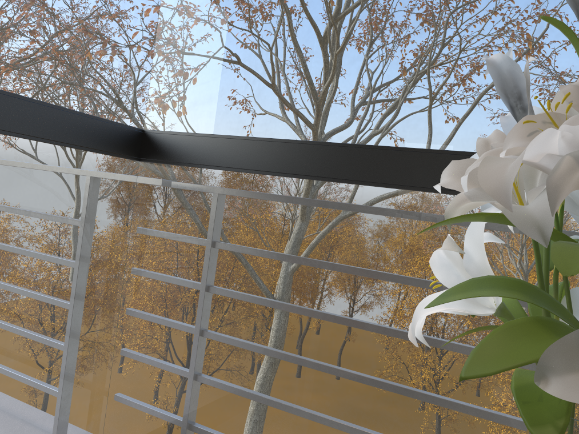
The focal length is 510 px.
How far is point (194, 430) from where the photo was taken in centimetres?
536

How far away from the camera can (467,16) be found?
3.11 m

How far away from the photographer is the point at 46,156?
356 cm

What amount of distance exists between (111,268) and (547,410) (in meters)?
58.1

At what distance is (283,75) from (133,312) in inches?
437

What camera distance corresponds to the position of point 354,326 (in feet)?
17.4

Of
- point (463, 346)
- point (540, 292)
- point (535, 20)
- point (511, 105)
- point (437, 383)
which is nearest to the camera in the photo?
point (540, 292)

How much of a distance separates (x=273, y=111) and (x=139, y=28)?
4.36 ft

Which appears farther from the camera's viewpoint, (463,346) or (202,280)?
(202,280)

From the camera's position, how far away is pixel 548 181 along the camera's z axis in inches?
17.0

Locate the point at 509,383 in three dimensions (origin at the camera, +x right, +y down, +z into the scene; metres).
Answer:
(20.77, 15.72, 48.01)

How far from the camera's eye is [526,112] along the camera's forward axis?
24.4 inches

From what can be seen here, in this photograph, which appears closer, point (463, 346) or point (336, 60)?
point (463, 346)

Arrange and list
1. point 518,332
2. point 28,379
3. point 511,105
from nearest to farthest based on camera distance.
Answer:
point 518,332, point 511,105, point 28,379

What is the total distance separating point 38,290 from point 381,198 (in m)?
44.0

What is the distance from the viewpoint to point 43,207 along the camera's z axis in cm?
356

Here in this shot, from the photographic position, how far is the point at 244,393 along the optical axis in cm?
535

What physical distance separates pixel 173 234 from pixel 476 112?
13.9ft

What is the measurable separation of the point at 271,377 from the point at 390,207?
12002 mm

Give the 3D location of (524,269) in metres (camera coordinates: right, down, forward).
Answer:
(14.36, 3.19, 30.93)

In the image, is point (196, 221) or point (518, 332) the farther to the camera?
point (196, 221)

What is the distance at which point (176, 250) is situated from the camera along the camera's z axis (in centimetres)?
3832

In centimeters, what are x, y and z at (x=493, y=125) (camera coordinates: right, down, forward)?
(122, -54, 302)
